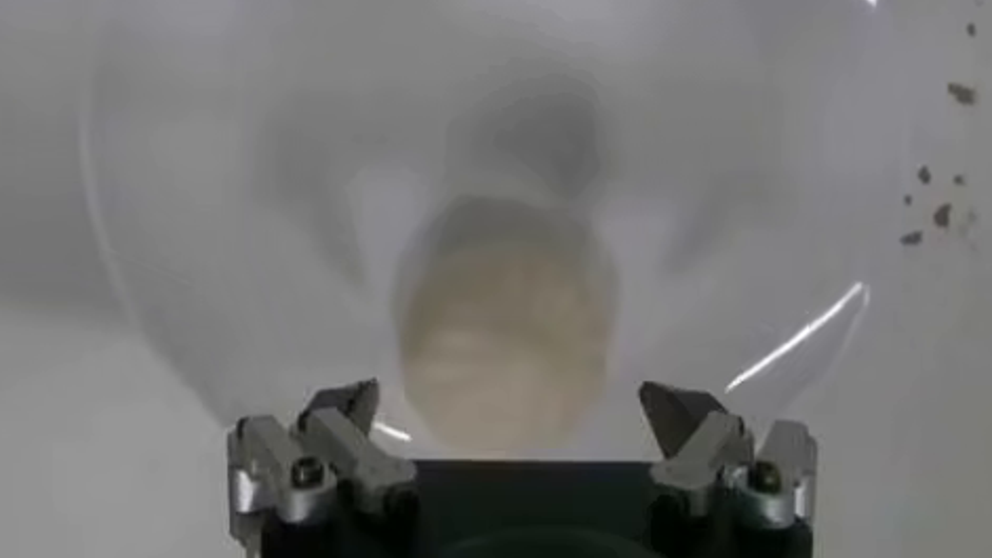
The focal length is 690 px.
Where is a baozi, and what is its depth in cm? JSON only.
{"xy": [504, 325], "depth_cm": 27.3}
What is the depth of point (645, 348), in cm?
29.2
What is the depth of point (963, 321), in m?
0.32
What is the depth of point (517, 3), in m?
0.28
